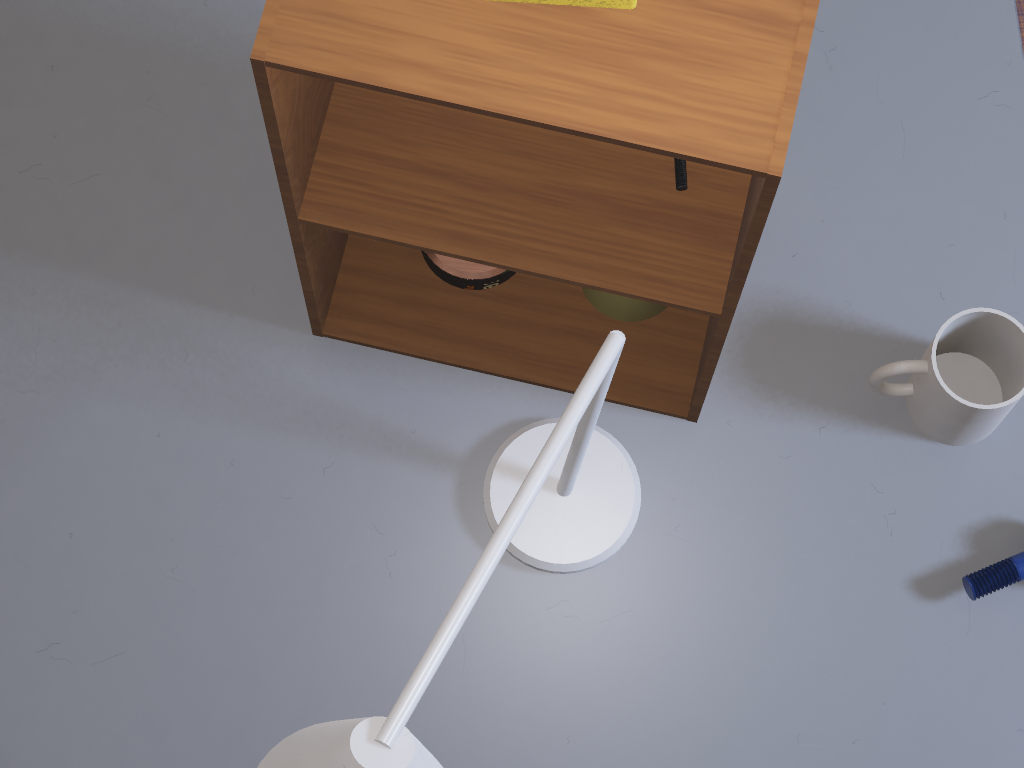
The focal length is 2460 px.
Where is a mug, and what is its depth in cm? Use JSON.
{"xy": [969, 370], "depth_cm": 186.5}
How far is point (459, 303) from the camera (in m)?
1.869
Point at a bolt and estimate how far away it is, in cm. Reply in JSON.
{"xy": [994, 577], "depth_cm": 179.5}
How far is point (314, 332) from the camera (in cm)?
186.1
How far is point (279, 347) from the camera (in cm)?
186.6
